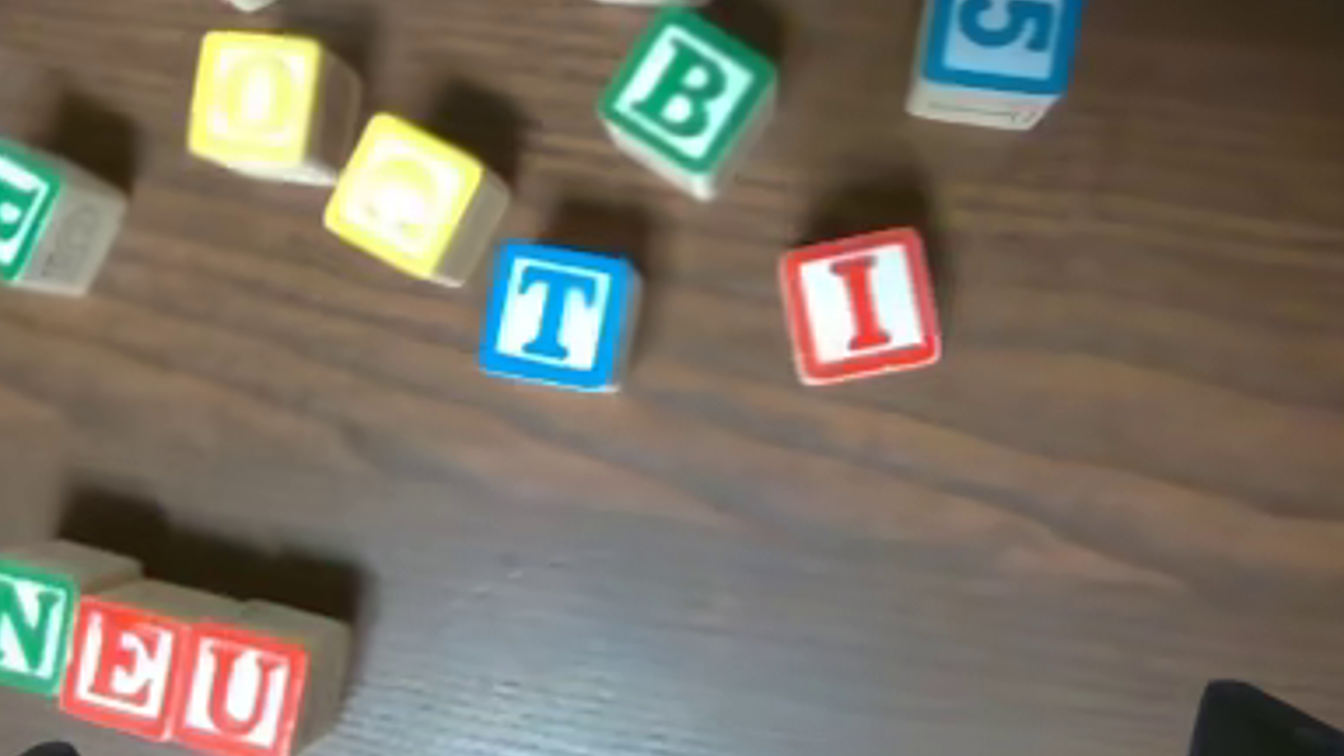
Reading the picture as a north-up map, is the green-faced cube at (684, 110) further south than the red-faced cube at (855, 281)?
no

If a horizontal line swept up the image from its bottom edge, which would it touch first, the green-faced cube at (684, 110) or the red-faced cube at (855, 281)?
the red-faced cube

